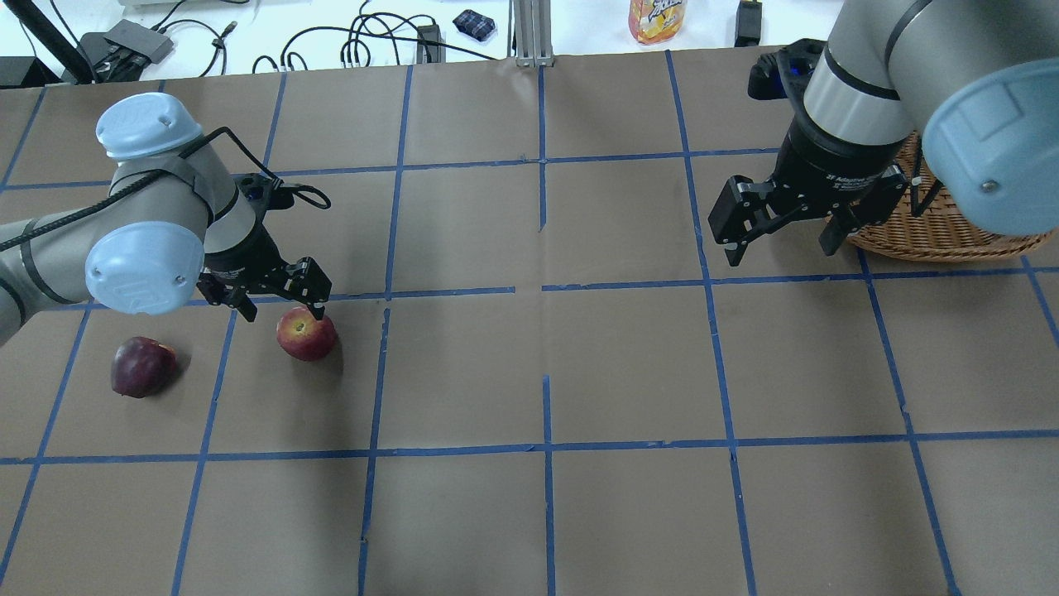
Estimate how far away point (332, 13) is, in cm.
128.0
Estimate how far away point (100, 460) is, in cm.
81.2
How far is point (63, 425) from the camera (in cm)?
83.3
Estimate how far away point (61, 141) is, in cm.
106.1
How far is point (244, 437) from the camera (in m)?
0.814
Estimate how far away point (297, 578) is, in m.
0.736
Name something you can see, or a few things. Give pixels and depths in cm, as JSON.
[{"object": "dark red apple", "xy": [141, 367], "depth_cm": 79.7}, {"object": "dark blue checked pouch", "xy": [477, 26], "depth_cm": 120.8}, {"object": "black usb hub", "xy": [133, 38], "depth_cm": 123.5}, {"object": "aluminium frame post", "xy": [531, 18], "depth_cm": 97.5}, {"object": "orange juice bottle", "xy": [649, 20], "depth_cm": 114.8}, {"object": "black power adapter", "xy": [747, 20], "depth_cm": 115.8}]
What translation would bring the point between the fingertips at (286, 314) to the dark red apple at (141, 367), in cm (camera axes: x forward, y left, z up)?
3.6, 21.6, -7.4
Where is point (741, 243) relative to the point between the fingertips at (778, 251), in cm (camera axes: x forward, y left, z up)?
-3.7, 4.8, 0.4
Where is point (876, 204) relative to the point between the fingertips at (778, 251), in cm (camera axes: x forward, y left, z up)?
-6.1, -5.8, 3.5
